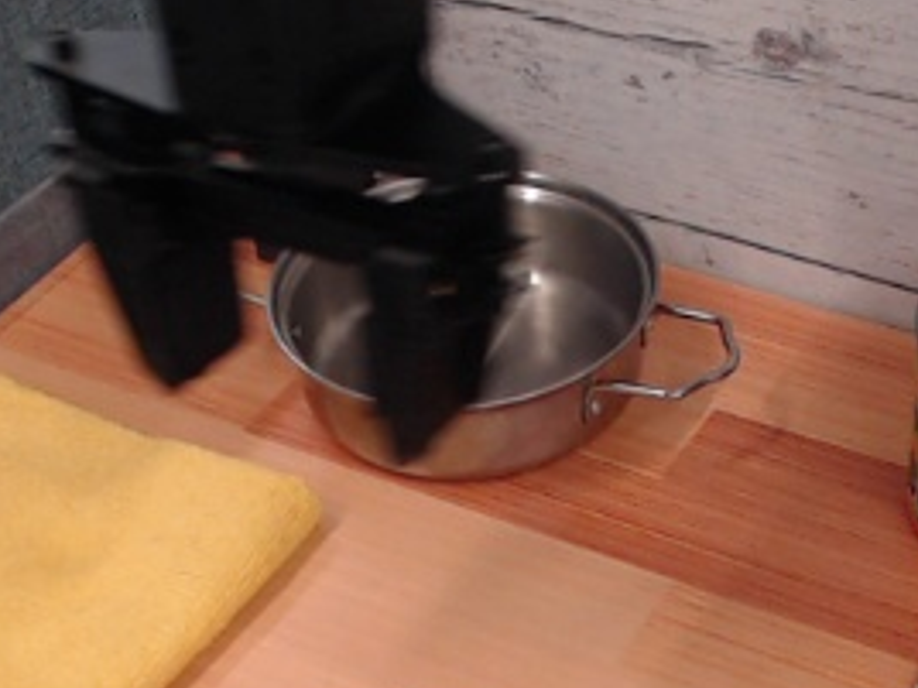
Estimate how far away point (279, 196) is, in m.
0.39
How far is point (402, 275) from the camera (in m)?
0.37
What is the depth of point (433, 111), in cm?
37.2
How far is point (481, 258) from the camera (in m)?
0.37
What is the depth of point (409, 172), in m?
0.36
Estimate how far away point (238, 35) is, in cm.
35.3
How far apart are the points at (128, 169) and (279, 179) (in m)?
0.03
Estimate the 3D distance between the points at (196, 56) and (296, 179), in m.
0.04
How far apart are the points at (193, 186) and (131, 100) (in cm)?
2.0
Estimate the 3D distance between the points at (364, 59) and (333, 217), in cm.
2.9
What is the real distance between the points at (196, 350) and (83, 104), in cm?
5.4
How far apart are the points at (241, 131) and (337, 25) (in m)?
0.03
